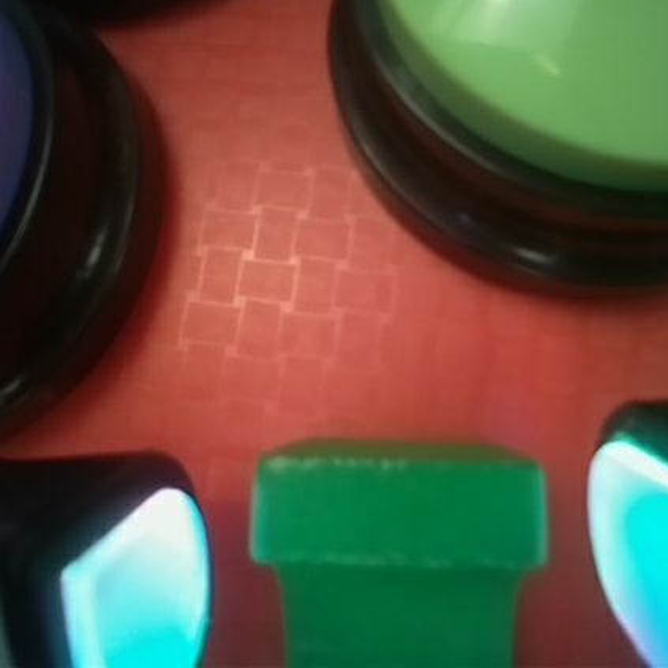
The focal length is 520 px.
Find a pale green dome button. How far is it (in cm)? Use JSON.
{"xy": [611, 43], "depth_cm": 5.7}
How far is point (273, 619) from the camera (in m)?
0.075
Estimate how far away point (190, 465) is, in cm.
8.0
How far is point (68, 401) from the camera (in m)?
0.082
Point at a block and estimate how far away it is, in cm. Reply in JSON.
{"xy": [400, 544], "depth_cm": 5.0}
